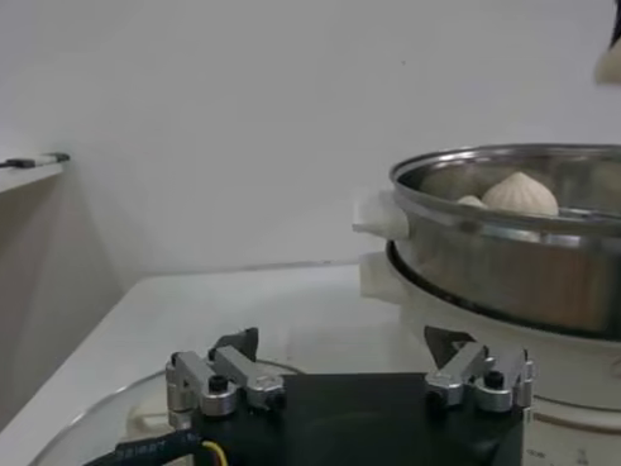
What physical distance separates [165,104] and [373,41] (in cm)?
33.4

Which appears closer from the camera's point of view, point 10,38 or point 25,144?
point 10,38

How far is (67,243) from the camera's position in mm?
726

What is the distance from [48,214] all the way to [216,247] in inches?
11.29

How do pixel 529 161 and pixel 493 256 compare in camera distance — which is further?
pixel 529 161

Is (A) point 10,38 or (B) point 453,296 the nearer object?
(B) point 453,296

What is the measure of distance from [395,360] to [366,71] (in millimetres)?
422

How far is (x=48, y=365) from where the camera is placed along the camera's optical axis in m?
0.80

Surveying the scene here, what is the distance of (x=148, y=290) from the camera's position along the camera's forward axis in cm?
68.4

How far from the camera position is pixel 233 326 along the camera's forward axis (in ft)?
1.84

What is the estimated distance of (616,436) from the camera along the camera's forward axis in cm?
25.8

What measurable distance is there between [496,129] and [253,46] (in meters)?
0.40

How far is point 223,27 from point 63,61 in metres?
0.25

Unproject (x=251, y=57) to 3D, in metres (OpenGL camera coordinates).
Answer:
(-0.089, 0.263, -0.628)

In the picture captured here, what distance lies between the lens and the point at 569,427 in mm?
266

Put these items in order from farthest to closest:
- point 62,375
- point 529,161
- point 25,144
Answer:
point 25,144
point 62,375
point 529,161

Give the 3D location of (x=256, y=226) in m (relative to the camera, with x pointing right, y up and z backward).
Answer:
(-0.093, 0.012, -0.714)

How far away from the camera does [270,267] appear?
2.409 feet

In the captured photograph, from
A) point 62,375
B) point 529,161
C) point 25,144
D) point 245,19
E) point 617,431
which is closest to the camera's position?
point 617,431

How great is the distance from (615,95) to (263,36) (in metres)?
0.55

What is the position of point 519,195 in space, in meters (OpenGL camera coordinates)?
(0.209, 0.037, -0.409)

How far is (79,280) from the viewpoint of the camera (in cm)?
74.7

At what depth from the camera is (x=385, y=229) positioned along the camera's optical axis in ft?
1.08
